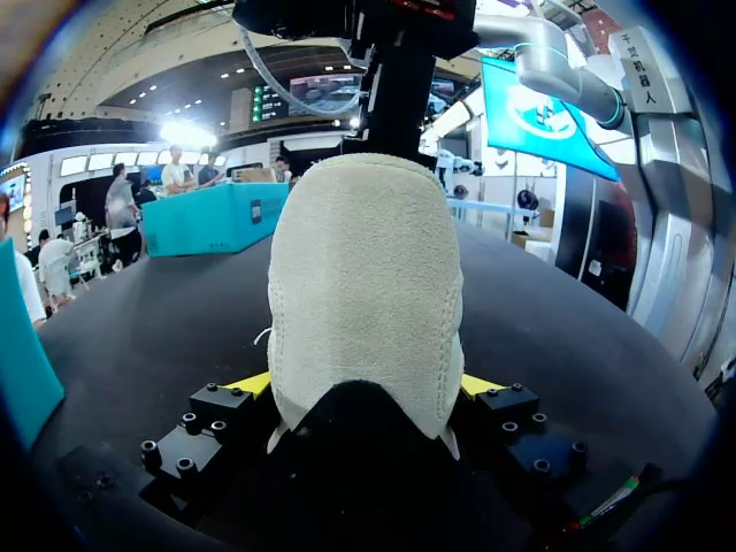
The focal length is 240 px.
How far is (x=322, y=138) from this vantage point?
5192mm

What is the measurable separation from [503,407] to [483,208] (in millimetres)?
2421

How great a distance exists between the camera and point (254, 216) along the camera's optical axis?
0.501m

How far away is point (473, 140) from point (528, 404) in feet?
19.111

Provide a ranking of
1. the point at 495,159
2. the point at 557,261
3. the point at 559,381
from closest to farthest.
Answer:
the point at 559,381, the point at 557,261, the point at 495,159

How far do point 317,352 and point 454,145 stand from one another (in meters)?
6.063

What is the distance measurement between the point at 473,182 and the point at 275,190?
4.989m

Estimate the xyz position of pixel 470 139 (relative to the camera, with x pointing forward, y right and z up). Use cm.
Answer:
(446.4, 238.3, 322.3)

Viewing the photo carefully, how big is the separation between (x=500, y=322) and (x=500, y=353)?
53mm

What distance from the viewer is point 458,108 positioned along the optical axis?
14.021ft

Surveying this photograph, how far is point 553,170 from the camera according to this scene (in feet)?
7.400

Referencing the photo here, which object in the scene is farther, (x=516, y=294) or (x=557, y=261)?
(x=557, y=261)

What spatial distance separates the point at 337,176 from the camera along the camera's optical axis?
2.24 inches

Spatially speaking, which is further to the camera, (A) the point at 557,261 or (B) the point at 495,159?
(B) the point at 495,159

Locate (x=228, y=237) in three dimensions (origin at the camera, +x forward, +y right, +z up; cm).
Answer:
(42.3, -27.3, 8.8)

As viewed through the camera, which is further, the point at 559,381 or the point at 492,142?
the point at 492,142

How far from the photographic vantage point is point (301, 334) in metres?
0.062

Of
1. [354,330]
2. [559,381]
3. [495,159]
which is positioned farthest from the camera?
[495,159]

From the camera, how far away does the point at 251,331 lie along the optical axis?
19.4 cm

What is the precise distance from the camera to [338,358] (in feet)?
0.194

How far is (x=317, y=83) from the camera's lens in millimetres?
4261

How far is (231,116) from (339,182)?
7.161 meters

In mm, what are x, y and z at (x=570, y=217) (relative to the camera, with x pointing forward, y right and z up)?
(1345, 1599, 499)
